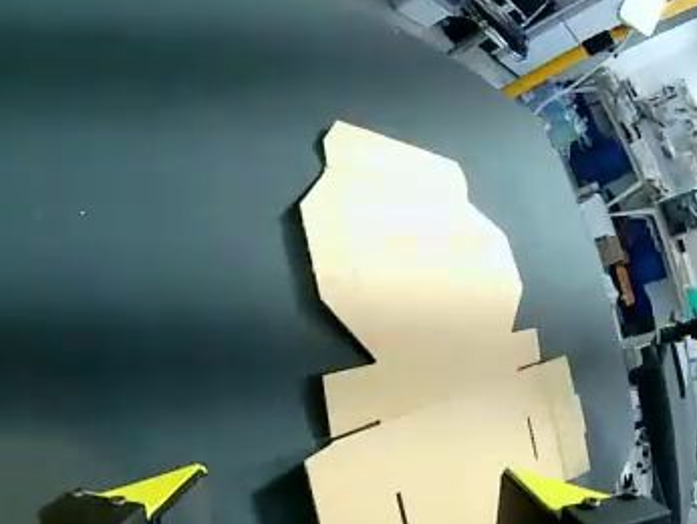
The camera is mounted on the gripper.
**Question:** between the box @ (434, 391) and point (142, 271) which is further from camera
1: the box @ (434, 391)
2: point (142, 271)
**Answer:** 1

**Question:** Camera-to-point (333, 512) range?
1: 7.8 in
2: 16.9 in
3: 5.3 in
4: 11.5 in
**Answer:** 1

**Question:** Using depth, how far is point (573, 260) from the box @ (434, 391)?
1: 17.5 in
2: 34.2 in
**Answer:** 1

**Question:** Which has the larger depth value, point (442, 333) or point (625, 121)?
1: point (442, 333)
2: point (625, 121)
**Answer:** 2

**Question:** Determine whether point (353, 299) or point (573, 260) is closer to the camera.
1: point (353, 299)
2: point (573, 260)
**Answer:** 1

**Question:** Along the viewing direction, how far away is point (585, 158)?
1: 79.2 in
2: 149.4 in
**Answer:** 2

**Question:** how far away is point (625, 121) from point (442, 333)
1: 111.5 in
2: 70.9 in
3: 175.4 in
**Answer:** 3

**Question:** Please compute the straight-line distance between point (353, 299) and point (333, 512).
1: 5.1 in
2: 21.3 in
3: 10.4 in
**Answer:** 1

